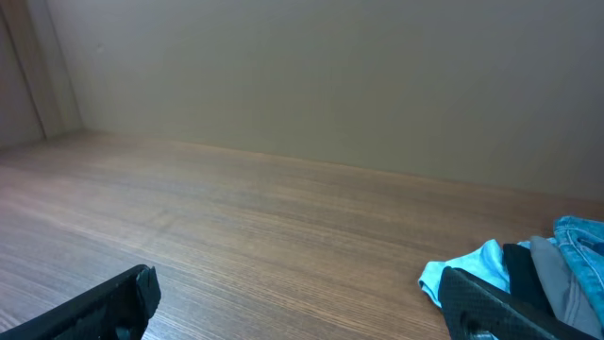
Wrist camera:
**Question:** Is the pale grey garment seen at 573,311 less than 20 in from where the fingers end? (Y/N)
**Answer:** Y

